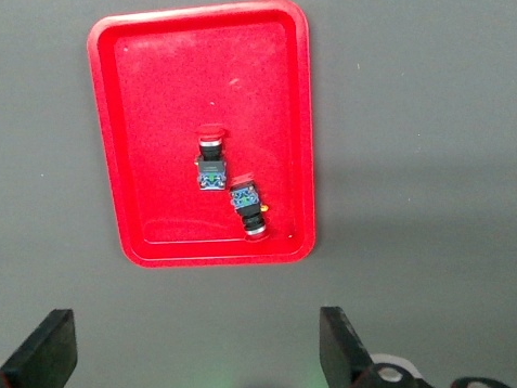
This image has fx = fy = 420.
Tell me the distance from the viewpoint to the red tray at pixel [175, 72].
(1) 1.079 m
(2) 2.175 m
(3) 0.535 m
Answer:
(3) 0.535 m
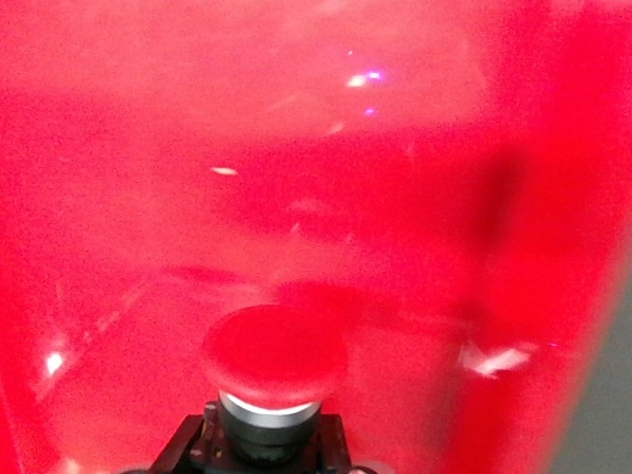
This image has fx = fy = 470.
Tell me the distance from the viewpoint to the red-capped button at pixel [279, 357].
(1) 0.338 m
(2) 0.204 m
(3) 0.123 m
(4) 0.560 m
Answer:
(3) 0.123 m
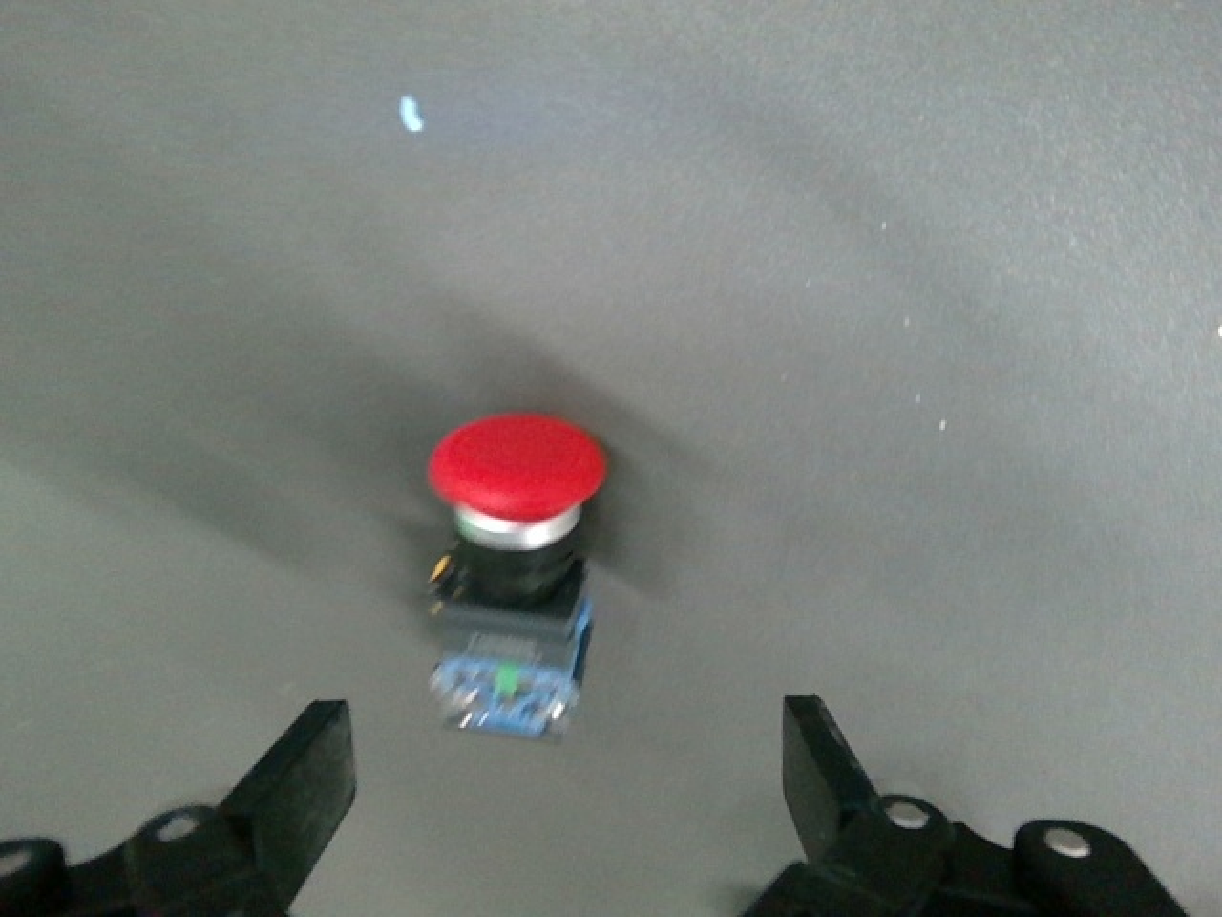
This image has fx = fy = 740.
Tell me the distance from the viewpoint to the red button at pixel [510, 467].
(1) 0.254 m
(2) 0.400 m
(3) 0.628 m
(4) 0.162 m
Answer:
(4) 0.162 m
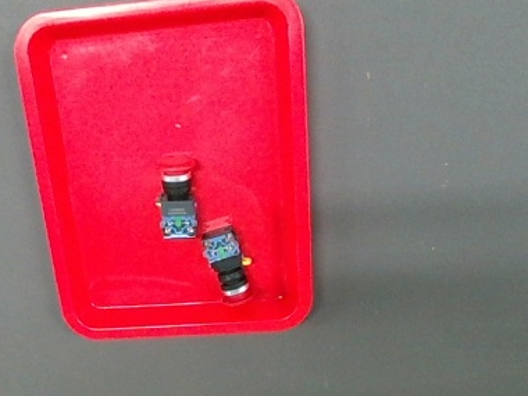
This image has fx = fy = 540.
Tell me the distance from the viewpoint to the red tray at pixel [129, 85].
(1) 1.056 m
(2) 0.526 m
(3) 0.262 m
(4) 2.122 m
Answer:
(2) 0.526 m
